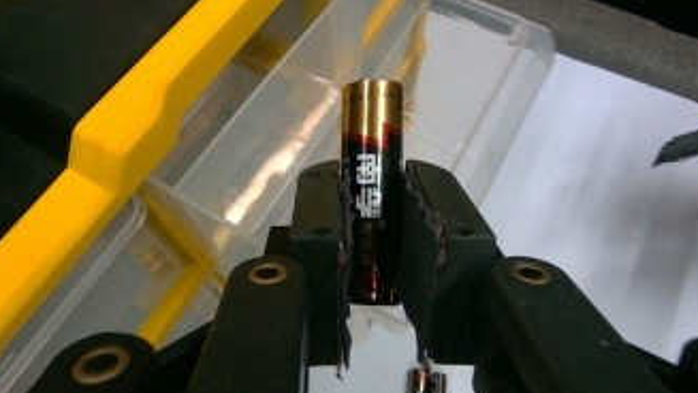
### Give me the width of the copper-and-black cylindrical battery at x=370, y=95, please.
1.1 cm

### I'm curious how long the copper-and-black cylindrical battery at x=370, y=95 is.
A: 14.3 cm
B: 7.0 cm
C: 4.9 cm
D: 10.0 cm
C

